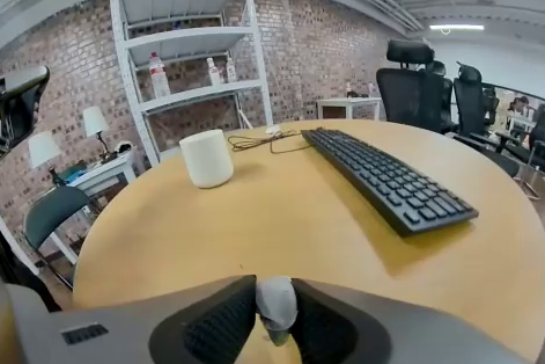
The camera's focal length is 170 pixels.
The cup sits 28.3 cm from the camera.
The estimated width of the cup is 8.1 cm.
